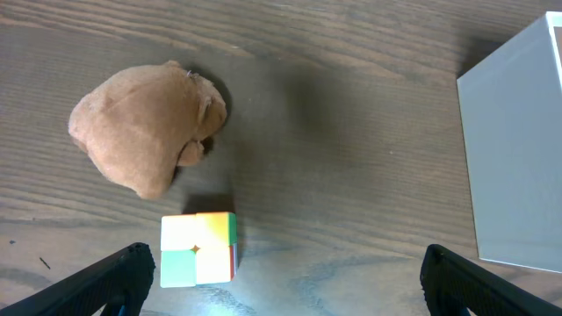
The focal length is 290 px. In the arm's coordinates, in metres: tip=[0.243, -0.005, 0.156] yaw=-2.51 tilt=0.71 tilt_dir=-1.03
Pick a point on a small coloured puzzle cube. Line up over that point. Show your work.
Small coloured puzzle cube: pixel (198, 242)
Where the gripper would land: (268, 241)
Gap right in the picture ≈ -0.052 m
Gap up in the picture ≈ 0.000 m
Picture right, in the arm's axes = (cos(yaw), sin(yaw)) = (cos(-2.51), sin(-2.51)) = (-0.807, -0.590)
Picture up, in the arm's axes = (-sin(yaw), cos(yaw)) = (0.590, -0.807)
Move = gap right × picture right + gap up × picture up = -0.052 × (-0.807, -0.590) + 0.000 × (0.590, -0.807) = (0.042, 0.031) m
Target = tip + move = (0.243, -0.005) + (0.042, 0.031) = (0.285, 0.026) m
Length of the move = √(0.042² + 0.031²) = 0.052 m
Lined up already (within 0.02 m)? 0.052 ≥ 0.02, so no
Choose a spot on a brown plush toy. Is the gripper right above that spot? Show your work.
Brown plush toy: pixel (143, 119)
Where the gripper would land: (268, 241)
Gap right in the picture ≈ -0.088 m
Gap up in the picture ≈ 0.080 m
Picture right, in the arm's axes = (cos(yaw), sin(yaw)) = (cos(-2.51), sin(-2.51)) = (-0.807, -0.590)
Picture up, in the arm's axes = (-sin(yaw), cos(yaw)) = (0.590, -0.807)
Move = gap right × picture right + gap up × picture up = -0.088 × (-0.807, -0.590) + 0.080 × (0.590, -0.807) = (0.118, -0.013) m
Target = tip + move = (0.243, -0.005) + (0.118, -0.013) = (0.361, -0.018) m
Length of the move = √(0.118² + (-0.013)²) = 0.119 m
Lined up (within 0.02 m)? 0.119 ≥ 0.02, so no
